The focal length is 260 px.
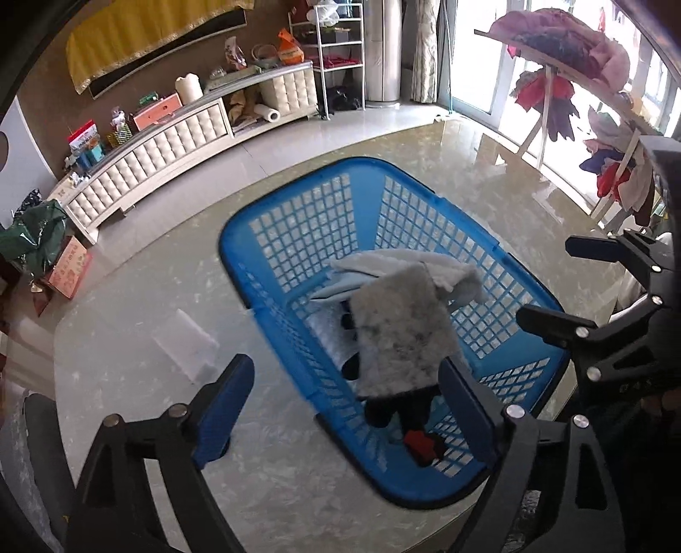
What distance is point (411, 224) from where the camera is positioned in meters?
0.25

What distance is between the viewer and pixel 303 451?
0.23 meters

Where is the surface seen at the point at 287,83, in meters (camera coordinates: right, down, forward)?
(-0.346, -1.245, 1.224)

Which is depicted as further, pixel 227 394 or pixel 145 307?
pixel 145 307

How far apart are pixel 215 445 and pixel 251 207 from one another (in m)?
0.20

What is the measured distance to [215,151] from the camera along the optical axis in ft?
4.24

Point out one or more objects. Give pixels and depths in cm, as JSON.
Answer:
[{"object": "small red scrap", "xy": [419, 443], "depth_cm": 15.7}]

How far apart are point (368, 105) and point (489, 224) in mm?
1748

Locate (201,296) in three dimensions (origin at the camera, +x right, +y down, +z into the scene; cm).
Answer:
(-20.2, 1.6, 33.2)

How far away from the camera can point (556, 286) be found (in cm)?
31.3

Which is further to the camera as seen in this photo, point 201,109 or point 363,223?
point 201,109

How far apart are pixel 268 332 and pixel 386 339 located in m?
0.09

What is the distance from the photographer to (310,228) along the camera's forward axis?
0.26 meters

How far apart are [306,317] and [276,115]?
157.7cm

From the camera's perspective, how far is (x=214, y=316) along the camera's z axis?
0.32 meters

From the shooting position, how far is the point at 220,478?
0.21m

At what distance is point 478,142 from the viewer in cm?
53.4

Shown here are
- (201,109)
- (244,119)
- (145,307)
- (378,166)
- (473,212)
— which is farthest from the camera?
(244,119)
